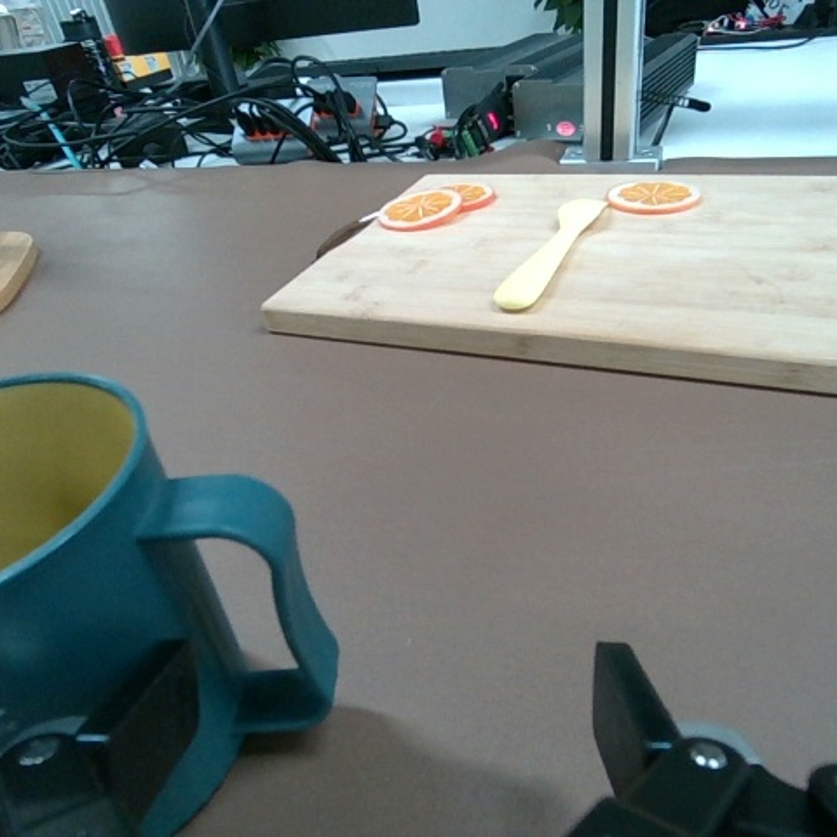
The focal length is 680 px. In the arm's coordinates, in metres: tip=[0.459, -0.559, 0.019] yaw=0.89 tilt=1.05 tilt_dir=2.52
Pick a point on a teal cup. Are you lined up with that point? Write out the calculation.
Teal cup: pixel (39, 562)
Going straight down, the gripper lands at: (411, 742)
Offset right in the image ≈ -0.049 m
Offset up in the image ≈ -0.019 m, after correcting for the viewing angle (in raw pixels, the point is above the landing spot)
Image right, in the arm's axes = (cos(yaw), sin(yaw)) = (cos(0.89), sin(0.89)) = (0.629, 0.777)
Image up, in the arm's axes = (-sin(yaw), cos(yaw)) = (-0.777, 0.629)
Move = offset right · image right + offset up · image up = -0.049 · (0.629, 0.777) + (-0.019) · (-0.777, 0.629) = (-0.016, -0.050) m
Target = tip + move = (0.459, -0.559) + (-0.016, -0.050) = (0.443, -0.609) m
Distance to move = √((-0.016)² + (-0.050)²) = 0.052 m
Lined up (within 0.02 m)? 0.052 ≥ 0.02, so no
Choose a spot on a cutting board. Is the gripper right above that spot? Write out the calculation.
Cutting board: pixel (790, 283)
Going straight down, the gripper lands at: (411, 742)
Offset right in the image ≈ 0.185 m
Offset up in the image ≈ 0.208 m
Image right, in the arm's axes = (cos(yaw), sin(yaw)) = (cos(0.89), sin(0.89)) = (0.629, 0.777)
Image up, in the arm's axes = (-sin(yaw), cos(yaw)) = (-0.777, 0.629)
Move = offset right · image right + offset up · image up = 0.185 · (0.629, 0.777) + 0.208 · (-0.777, 0.629) = (-0.045, 0.275) m
Target = tip + move = (0.459, -0.559) + (-0.045, 0.275) = (0.414, -0.284) m
Distance to move = √((-0.045)² + 0.275²) = 0.279 m
Lined up (within 0.02 m)? 0.279 ≥ 0.02, so no
